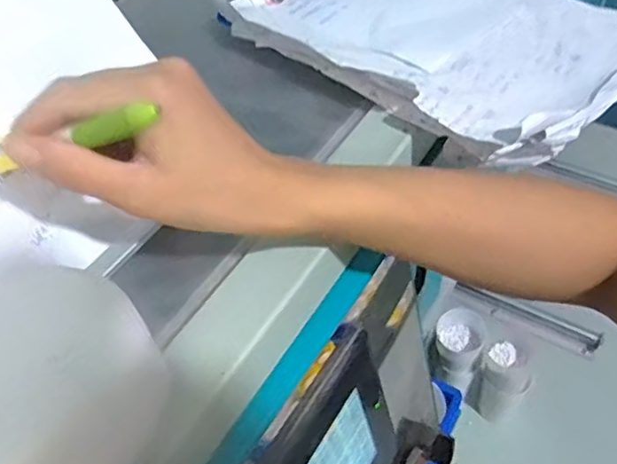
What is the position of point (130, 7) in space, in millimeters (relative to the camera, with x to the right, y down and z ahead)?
(-157, -199, 540)

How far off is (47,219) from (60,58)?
0.306 feet

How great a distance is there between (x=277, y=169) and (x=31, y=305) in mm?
126

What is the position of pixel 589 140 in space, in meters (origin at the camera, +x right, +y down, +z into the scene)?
(0.579, -0.188, 1.247)

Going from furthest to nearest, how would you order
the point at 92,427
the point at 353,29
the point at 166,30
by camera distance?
1. the point at 166,30
2. the point at 353,29
3. the point at 92,427

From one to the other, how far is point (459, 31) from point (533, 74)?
69mm

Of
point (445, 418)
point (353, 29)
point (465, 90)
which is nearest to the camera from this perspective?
point (465, 90)

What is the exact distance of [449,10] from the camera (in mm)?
468

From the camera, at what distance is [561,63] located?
1.401ft

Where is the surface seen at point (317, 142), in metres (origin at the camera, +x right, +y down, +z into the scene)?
(0.007, -0.062, 0.418)

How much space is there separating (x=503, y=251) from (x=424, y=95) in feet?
0.408

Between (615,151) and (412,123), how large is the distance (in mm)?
995

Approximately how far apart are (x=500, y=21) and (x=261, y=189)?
0.897 ft

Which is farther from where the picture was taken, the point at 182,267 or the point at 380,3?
the point at 380,3

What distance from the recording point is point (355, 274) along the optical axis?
0.388 metres

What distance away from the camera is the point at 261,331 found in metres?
0.317

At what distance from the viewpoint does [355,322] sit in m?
0.393

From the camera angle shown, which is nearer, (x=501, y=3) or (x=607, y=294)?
(x=607, y=294)

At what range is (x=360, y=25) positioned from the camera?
46.6 cm

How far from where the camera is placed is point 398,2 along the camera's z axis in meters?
0.482

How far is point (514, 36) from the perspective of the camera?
1.468 feet

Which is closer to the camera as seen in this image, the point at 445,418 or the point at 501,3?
the point at 501,3

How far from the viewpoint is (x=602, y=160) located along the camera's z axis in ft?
4.127
